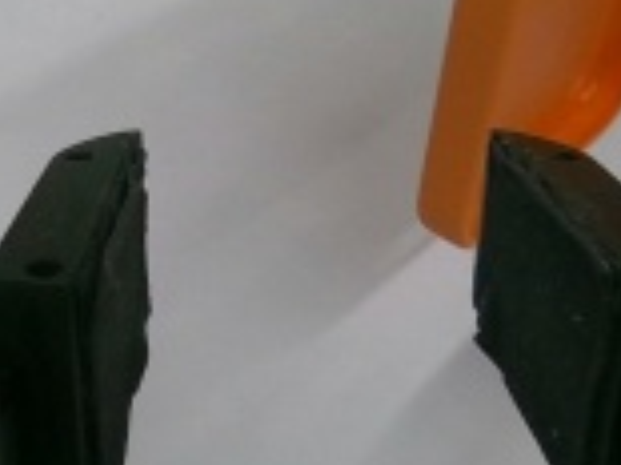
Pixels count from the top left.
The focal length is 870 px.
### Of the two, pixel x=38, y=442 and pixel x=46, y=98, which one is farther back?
pixel x=46, y=98

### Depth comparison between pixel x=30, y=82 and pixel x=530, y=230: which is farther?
pixel x=30, y=82

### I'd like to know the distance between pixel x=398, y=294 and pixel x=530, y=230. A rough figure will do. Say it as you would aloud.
one hundred twenty-six millimetres

